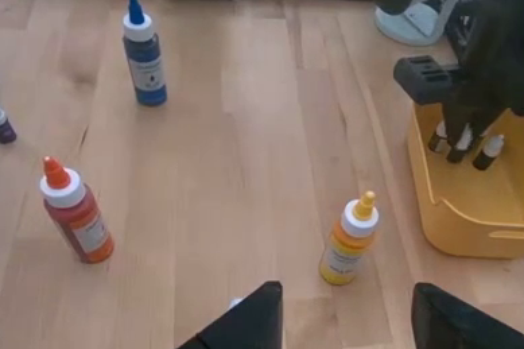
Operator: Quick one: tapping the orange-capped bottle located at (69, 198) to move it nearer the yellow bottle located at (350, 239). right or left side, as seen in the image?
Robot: left
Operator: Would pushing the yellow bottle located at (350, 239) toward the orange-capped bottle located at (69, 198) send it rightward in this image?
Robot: no
